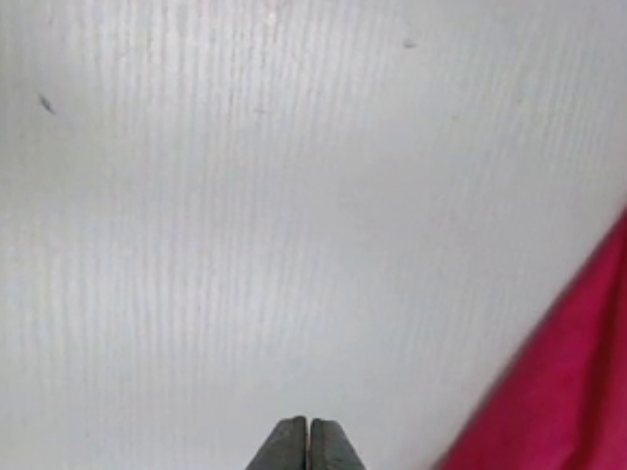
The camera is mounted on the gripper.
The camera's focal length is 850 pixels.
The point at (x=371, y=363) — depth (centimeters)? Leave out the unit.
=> 37.0
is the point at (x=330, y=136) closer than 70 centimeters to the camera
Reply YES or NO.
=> YES
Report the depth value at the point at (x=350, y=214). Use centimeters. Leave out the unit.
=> 34.2
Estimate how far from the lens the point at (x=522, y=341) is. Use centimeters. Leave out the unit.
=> 39.6
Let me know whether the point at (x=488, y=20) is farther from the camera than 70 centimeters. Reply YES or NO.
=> NO
